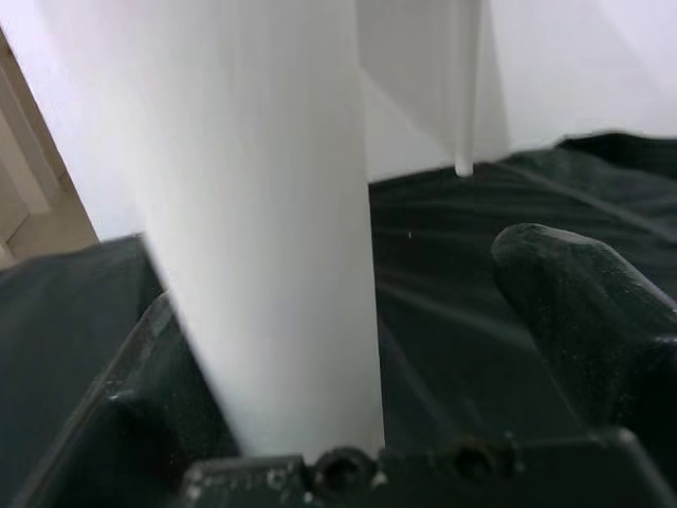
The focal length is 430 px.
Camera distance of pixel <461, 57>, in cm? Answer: 61.6 cm
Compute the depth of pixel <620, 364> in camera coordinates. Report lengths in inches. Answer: 2.4 in
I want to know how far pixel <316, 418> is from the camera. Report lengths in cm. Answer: 6.9 cm
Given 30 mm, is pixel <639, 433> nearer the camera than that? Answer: nope
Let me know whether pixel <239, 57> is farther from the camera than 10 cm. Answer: nope
